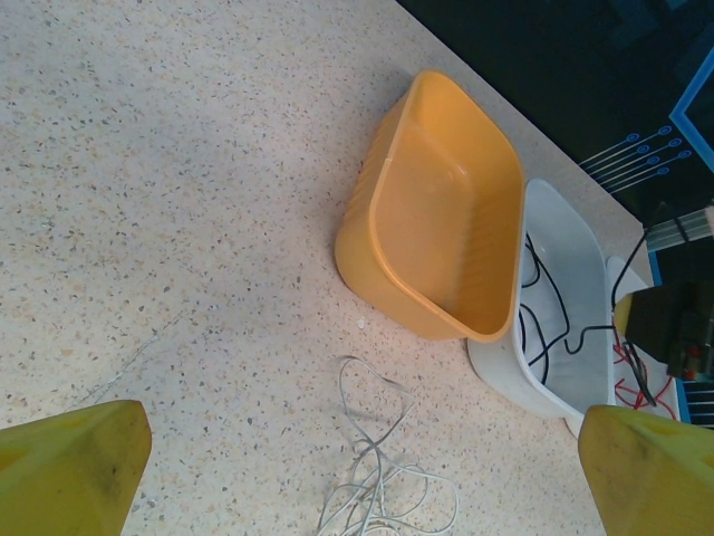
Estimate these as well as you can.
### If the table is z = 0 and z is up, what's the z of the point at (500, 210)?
4.3 cm.

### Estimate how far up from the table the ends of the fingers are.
19.2 cm.

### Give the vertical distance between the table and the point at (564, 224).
4.7 cm.

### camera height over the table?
27.1 cm.

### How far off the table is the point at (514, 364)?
5.5 cm.

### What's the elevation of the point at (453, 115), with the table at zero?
4.3 cm.

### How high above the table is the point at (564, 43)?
10.1 cm.

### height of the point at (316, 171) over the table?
0.0 cm.

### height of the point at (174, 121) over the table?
0.0 cm.

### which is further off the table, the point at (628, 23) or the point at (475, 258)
The point at (628, 23).

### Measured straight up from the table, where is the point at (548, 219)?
3.6 cm.

